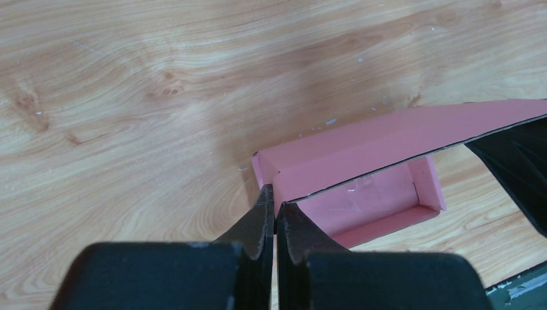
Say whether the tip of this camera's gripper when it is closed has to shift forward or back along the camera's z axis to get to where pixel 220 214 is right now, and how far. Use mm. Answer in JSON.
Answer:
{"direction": "forward", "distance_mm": 67}

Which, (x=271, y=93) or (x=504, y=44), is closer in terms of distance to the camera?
(x=271, y=93)

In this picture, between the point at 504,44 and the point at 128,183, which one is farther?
the point at 504,44

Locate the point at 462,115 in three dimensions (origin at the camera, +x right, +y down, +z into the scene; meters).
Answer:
(0.098, -0.022, 0.147)

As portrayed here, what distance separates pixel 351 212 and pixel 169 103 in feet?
0.548

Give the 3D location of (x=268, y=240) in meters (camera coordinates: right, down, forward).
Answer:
(-0.003, 0.024, 0.082)

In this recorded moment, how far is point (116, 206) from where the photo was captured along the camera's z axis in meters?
0.201

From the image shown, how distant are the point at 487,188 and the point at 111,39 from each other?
1.104 feet

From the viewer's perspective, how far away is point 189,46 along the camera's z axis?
0.639 ft

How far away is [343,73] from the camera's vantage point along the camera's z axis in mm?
218

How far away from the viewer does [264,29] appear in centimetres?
20.2

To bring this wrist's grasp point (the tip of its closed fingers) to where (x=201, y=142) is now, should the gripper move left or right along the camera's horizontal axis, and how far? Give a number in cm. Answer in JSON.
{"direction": "left", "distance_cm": 5.5}

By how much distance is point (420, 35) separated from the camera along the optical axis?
0.740 feet

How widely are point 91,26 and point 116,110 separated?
0.182 ft

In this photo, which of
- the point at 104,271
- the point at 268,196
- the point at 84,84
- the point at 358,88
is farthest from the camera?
the point at 358,88

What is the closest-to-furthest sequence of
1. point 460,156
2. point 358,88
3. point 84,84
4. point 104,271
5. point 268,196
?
1. point 104,271
2. point 268,196
3. point 84,84
4. point 358,88
5. point 460,156

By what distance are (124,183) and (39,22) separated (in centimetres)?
11.5

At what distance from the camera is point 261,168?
0.661ft

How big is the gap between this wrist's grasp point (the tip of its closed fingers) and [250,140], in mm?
73

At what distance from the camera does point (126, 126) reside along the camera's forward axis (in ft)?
0.640

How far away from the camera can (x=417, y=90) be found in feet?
0.762

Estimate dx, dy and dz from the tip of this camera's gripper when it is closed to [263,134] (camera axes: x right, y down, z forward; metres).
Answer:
(-0.010, -0.035, 0.064)

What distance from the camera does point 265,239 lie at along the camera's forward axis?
8.0 cm

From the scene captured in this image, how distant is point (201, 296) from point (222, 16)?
0.671 ft

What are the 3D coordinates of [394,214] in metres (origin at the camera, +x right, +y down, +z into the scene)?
(0.101, 0.049, 0.241)

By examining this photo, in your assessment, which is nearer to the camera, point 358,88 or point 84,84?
point 84,84

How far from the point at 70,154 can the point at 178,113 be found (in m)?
0.078
